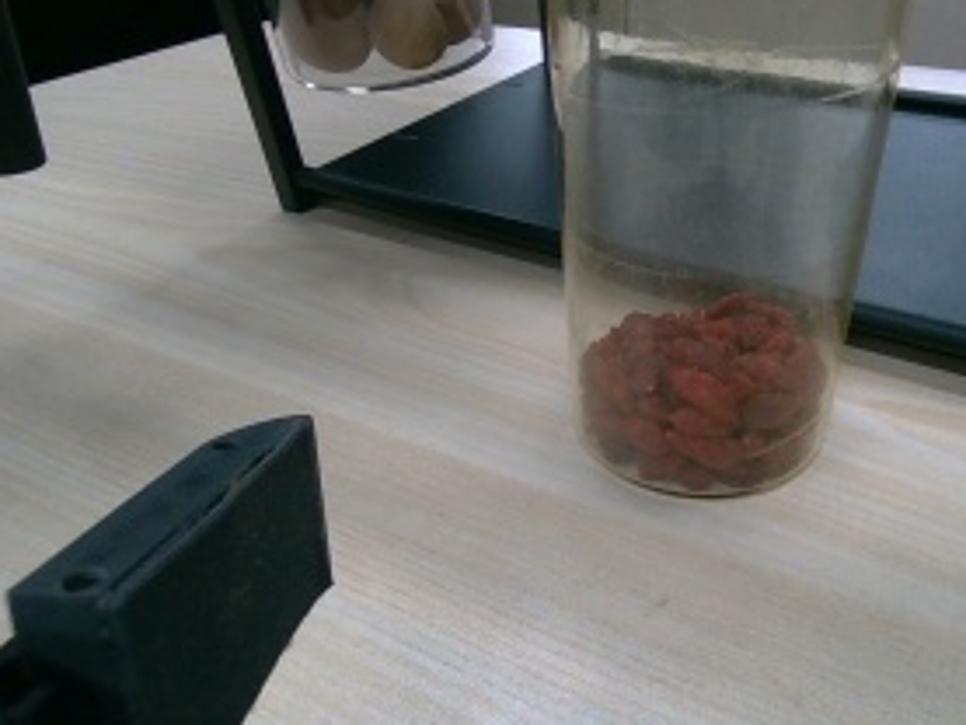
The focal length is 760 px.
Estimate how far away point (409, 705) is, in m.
0.137
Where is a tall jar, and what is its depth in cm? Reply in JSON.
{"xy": [723, 74], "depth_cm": 12.3}
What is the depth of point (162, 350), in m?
0.231
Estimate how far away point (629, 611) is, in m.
0.152
